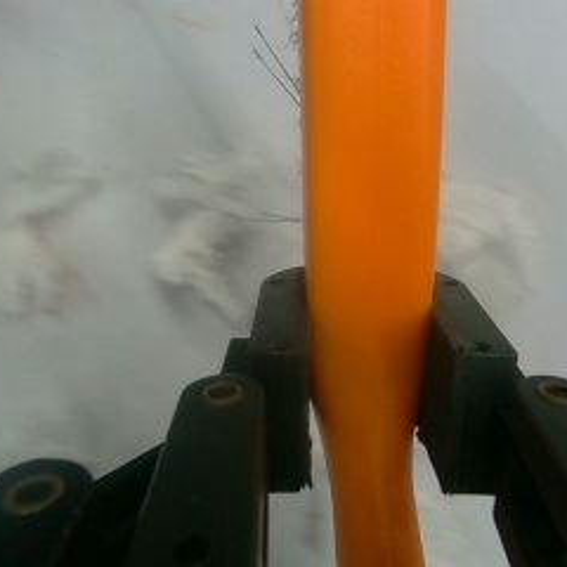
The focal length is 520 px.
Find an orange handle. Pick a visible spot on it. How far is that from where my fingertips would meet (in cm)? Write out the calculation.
Where the fingertips would meet: pixel (354, 313), depth: about 11.2 cm
Orange handle: pixel (372, 41), depth: about 7.6 cm
Forward = object depth - fingertip depth = 7.6 - 11.2 = -3.6 cm
Right of the fingertips: about 0.0 cm
Down from the fingertips: about -4.2 cm
Straight-line distance = sqrt(forward^2 + right^2 + down^2) = sqrt((-3.6)^2 + 0.0^2 + (-4.2)^2) = 5.5 cm
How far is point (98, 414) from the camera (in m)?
0.20
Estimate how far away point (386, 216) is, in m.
0.08
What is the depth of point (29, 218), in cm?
22.7
